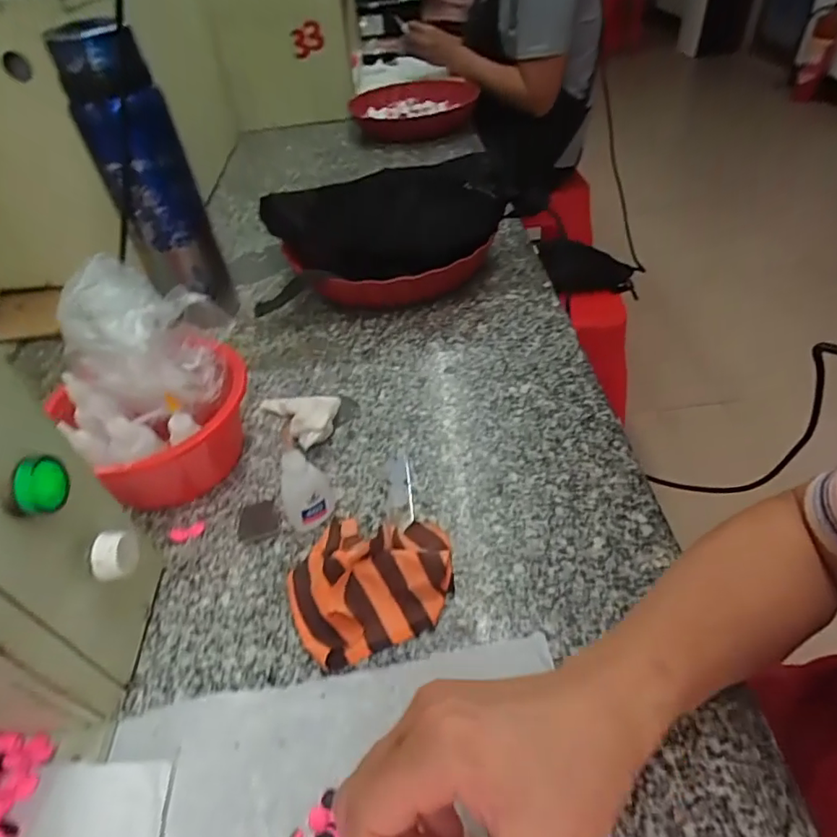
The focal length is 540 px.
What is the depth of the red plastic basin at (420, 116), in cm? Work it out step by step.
Edges: (350, 115), (479, 96)
Real size ≈ 24.9 cm
Size in pixels = √((479 − 350)² + (115 − 96)²) = 130 px
Distance from the camera = focal length × real size ÷ size in pixels = 540 × 24.9 ÷ 130 = 103.4 cm
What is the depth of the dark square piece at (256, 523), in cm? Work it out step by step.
Edges: (238, 520), (280, 520)
Real size ≈ 3.0 cm
Size in pixels = 280 − 238 = 42 px
Distance from the camera = focal length × real size ÷ size in pixels = 540 × 3.0 ÷ 42 = 38.6 cm
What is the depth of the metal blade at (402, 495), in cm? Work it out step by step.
Edges: (397, 453), (404, 528)
Real size ≈ 5.7 cm
Size in pixels = √((404 − 397)² + (528 − 453)²) = 75 px
Distance from the camera = focal length × real size ÷ size in pixels = 540 × 5.7 ÷ 75 = 41.0 cm
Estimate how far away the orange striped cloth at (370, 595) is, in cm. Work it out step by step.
Edges: (287, 592), (452, 592)
Real size ≈ 10.8 cm
Size in pixels = 452 − 287 = 165 px
Distance from the camera = focal length × real size ÷ size in pixels = 540 × 10.8 ÷ 165 = 35.3 cm
